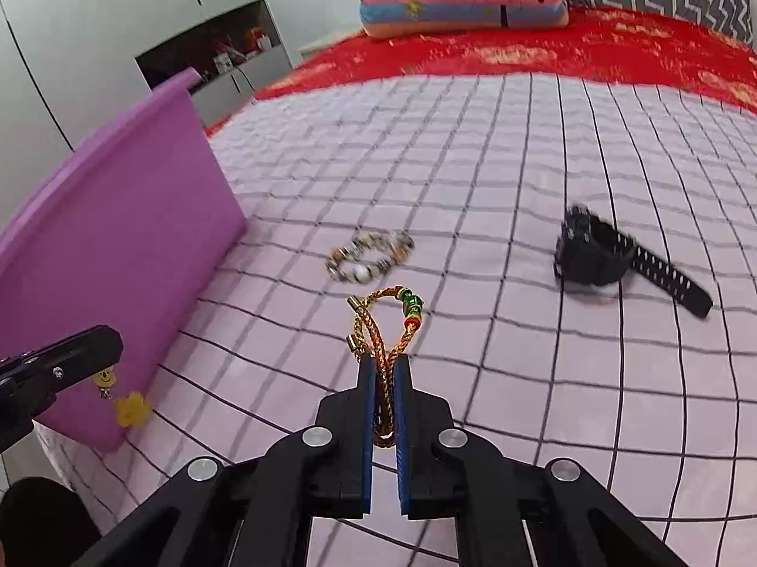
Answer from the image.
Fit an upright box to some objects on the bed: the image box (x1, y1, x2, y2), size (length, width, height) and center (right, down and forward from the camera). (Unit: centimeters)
- black wristwatch: [554, 205, 713, 318], [14.0, 5.2, 4.5], [19.2, -1.7, 20.9] cm

